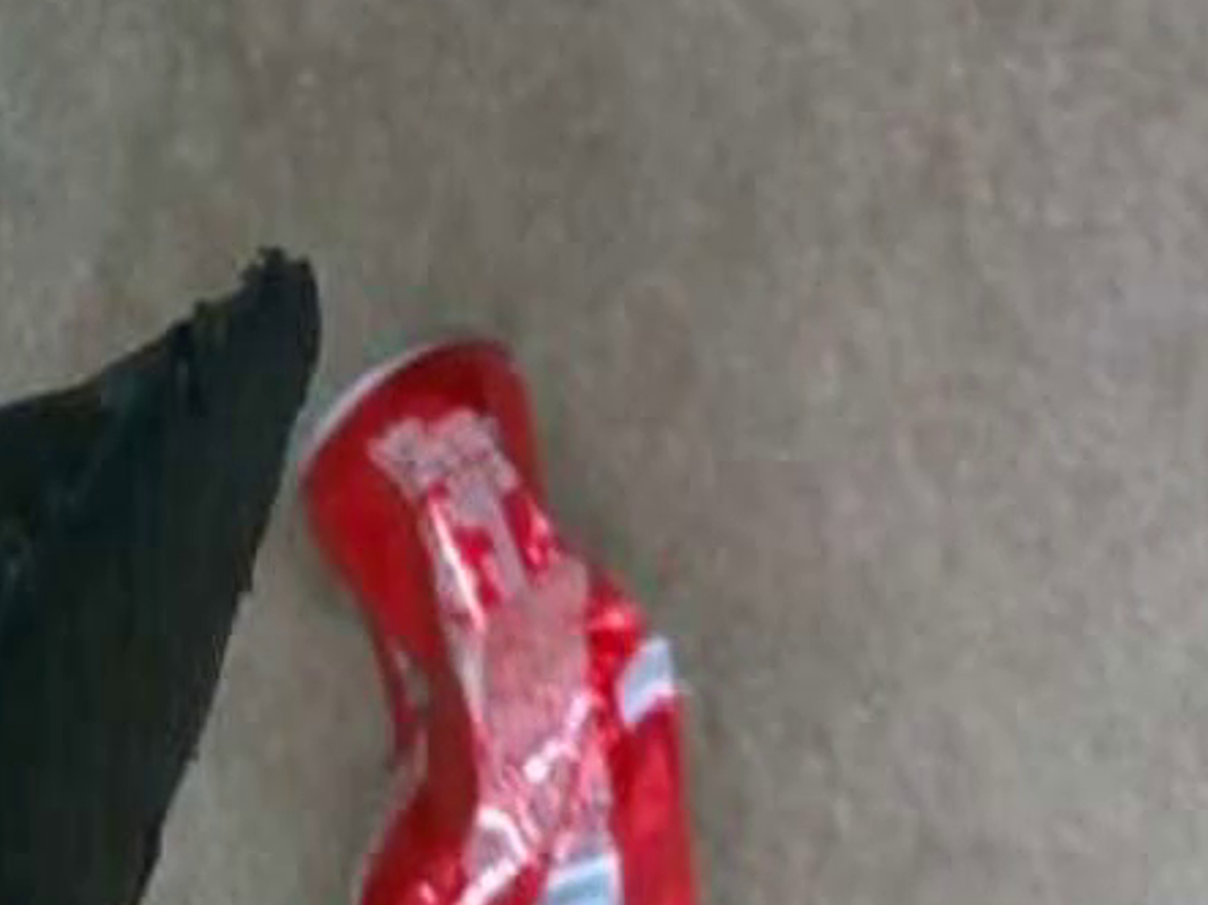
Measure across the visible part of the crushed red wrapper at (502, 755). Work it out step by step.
Physical size ≈ 6.1 cm
Opposite edges: (392, 766), (685, 738)
Size in pixels = √((685 - 392)² + (766 - 738)²) = 294 px
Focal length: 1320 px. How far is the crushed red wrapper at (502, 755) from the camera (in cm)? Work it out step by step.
Distance from the camera = focal length · physical size / size in pixels = 1320 · 6.1 / 294 = 27.4 cm
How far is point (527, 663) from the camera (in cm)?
26.2
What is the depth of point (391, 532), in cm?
26.2
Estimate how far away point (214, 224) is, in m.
0.321
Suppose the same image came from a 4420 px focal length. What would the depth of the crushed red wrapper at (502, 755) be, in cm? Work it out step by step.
Distance from the camera = focal length · physical size / size in pixels = 4420 · 6.1 / 294 = 91.7 cm
